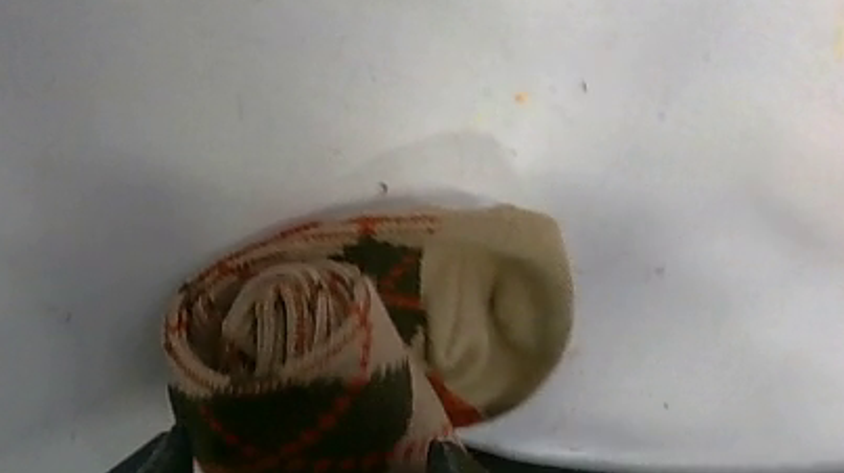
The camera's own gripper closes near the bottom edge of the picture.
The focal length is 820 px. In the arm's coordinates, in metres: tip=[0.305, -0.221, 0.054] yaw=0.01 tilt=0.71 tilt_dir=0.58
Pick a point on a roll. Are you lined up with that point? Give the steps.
Roll: at (302, 384)
Spot straight below the gripper: (196, 353)
Error right in the picture ≈ -0.001 m
Error up in the picture ≈ 0.015 m (measured in the arm's xy plane; from this camera angle, the point appears below the landing spot)
Picture right, in the arm's axes = (cos(yaw), sin(yaw)) = (cos(0.01), sin(0.01)) = (1.000, 0.010)
Picture up, in the arm's axes = (-sin(yaw), cos(yaw)) = (-0.010, 1.000)
Move = error right · picture right + error up · picture up = -0.001 · (1.000, 0.010) + 0.015 · (-0.010, 1.000) = (-0.001, 0.015) m
Target = tip + move = (0.305, -0.221) + (-0.001, 0.015) = (0.304, -0.206) m
Length of the move = √((-0.001)² + 0.015²) = 0.015 m
Lined up (within 0.02 m)? 0.015 < 0.02, so yes
